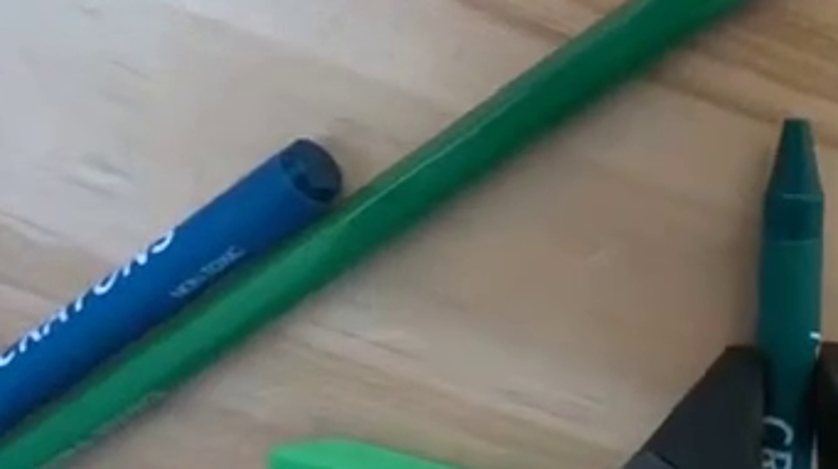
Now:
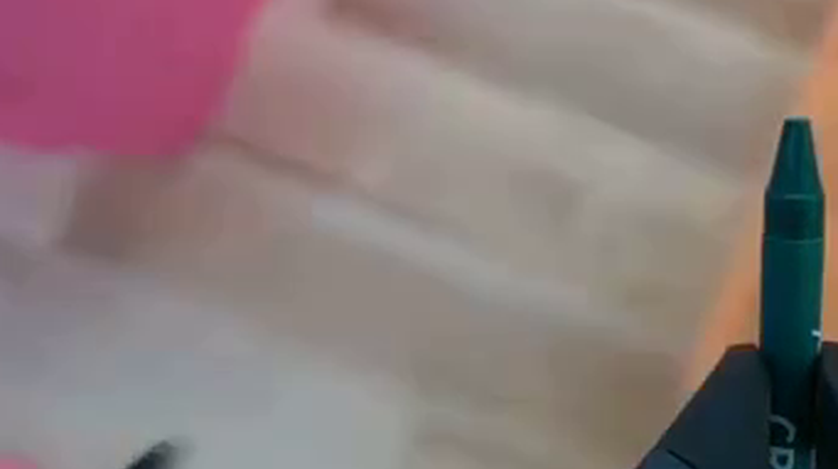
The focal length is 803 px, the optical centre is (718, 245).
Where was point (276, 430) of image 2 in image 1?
out of view
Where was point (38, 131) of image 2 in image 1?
out of view
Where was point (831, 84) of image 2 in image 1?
out of view
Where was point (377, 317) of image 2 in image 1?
out of view
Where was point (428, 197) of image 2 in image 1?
out of view
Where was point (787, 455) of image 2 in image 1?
on the gripper
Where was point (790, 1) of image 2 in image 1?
out of view
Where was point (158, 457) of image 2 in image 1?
out of view
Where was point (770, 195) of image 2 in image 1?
moved
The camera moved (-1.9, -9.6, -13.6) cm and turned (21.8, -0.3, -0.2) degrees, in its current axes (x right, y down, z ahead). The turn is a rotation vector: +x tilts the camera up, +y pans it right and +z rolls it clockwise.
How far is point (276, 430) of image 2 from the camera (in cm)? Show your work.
In image 1: out of view, so can't triangulate
Depth ~ 22.9 cm
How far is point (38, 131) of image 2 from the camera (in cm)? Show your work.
In image 1: out of view, so can't triangulate
Depth ~ 23.3 cm
